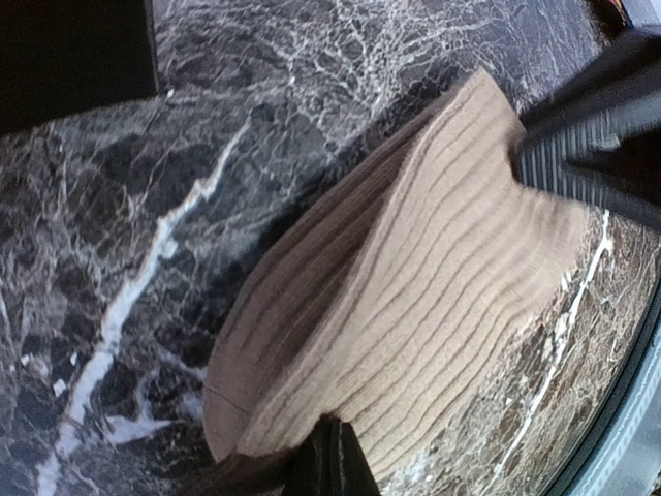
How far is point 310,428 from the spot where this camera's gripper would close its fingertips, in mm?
7

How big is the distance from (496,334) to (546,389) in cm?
5.7

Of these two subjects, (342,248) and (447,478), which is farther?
(447,478)

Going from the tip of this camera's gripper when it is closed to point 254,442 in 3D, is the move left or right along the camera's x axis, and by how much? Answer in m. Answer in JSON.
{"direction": "left", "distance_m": 0.020}

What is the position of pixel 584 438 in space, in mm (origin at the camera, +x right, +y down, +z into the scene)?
(173, 125, 167)

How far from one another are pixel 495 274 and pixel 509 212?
0.025 meters

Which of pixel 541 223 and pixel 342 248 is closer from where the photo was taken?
pixel 342 248

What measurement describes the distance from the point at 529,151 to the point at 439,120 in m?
0.032

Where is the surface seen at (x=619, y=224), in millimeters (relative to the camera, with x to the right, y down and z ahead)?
(180, -15, 162)

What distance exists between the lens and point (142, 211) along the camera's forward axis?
0.258 feet

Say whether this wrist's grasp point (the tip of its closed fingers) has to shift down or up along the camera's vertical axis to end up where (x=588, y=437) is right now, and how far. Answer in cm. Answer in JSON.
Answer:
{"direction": "down", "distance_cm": 7.6}

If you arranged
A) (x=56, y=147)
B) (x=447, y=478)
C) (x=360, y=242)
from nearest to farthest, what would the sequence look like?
1. (x=56, y=147)
2. (x=360, y=242)
3. (x=447, y=478)

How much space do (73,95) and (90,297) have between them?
48mm

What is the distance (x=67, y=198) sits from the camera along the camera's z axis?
71mm

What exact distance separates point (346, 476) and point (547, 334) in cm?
12.3

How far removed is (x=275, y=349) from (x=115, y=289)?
0.044 meters

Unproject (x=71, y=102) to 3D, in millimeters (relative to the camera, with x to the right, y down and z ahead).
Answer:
(-58, -34, 63)

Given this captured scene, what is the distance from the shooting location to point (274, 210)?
91mm

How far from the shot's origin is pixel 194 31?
0.080m

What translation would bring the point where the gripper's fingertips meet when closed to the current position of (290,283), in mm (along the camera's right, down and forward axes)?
(-10, -43, 2)

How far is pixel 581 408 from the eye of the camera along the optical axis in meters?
0.159

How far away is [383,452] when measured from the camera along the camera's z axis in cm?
10.5

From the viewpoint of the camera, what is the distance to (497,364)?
0.124m

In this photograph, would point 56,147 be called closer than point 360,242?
Yes

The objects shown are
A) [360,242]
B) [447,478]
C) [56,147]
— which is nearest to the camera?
[56,147]

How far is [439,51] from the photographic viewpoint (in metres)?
0.108

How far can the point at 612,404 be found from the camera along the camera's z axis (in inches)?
7.08
